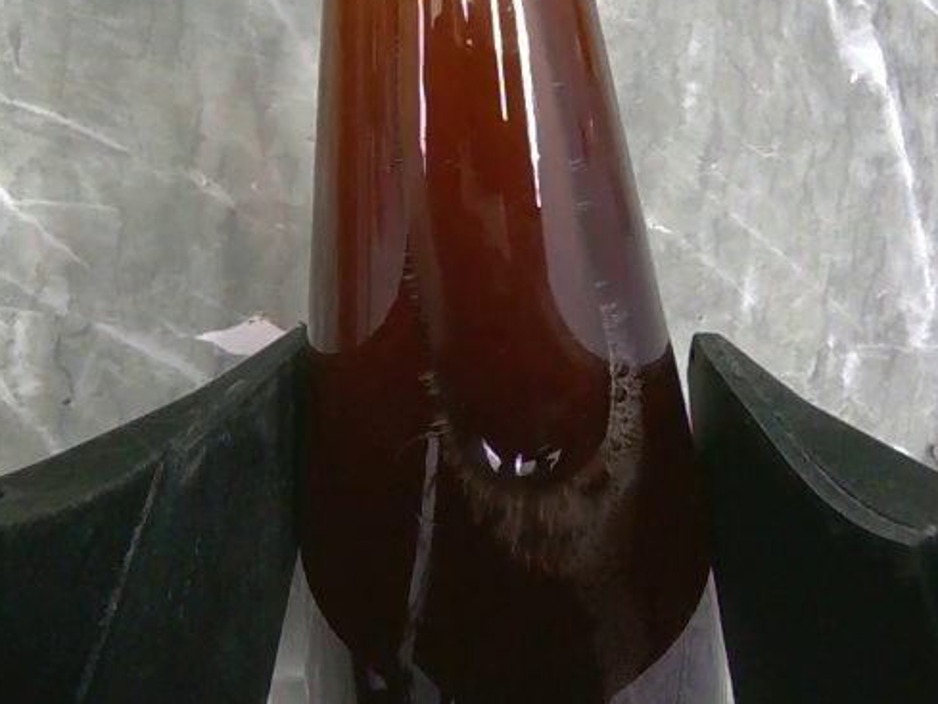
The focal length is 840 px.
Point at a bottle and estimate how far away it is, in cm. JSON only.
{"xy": [505, 557], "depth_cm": 10.7}
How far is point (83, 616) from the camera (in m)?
0.07
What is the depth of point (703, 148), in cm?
22.5
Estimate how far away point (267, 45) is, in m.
0.18
